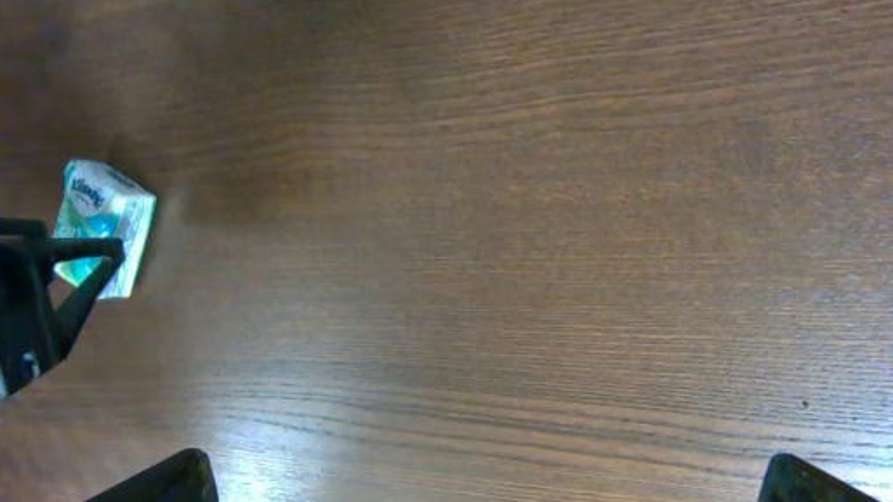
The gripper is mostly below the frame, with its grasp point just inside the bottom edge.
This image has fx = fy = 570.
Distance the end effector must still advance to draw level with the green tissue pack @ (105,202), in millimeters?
I'd say 255 millimeters.
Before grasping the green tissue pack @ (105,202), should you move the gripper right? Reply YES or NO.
NO
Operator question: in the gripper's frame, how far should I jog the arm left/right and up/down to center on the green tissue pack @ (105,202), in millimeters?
Move 233 millimeters left and 29 millimeters down.
